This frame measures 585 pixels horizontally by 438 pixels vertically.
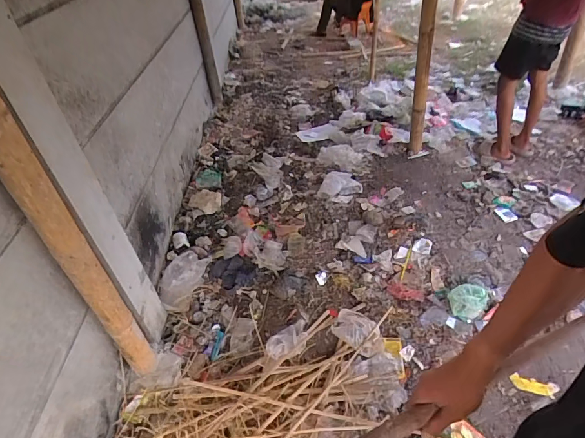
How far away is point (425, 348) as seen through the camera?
1.465 m

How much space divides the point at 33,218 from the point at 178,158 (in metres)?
1.298

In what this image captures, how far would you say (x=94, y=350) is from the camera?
4.265 feet

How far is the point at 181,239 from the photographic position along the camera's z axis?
1.976 m

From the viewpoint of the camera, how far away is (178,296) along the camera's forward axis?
5.749 feet

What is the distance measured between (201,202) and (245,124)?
96.8 centimetres

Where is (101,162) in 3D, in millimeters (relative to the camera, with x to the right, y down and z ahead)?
(-700, -207, 1367)

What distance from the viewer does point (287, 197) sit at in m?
2.183

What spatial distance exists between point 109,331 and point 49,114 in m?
0.729

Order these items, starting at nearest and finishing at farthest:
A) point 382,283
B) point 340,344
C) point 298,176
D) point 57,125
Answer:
point 57,125, point 340,344, point 382,283, point 298,176

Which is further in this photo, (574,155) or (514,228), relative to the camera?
(574,155)

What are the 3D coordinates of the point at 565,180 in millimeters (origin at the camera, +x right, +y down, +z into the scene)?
(1568, -221, 2142)

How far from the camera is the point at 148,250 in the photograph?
172.5 centimetres

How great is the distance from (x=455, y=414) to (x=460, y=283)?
1.249 meters

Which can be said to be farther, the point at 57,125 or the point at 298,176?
the point at 298,176

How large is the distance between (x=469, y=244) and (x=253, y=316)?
1.101 metres

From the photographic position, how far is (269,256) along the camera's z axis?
1875 mm

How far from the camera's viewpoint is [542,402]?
50.46 inches

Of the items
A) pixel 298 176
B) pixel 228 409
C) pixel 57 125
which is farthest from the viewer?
pixel 298 176

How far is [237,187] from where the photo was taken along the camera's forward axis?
7.523ft

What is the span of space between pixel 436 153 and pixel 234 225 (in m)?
1.413

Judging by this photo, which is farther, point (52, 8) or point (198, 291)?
point (198, 291)

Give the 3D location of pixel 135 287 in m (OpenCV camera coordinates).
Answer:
(-0.595, 0.260, 1.411)
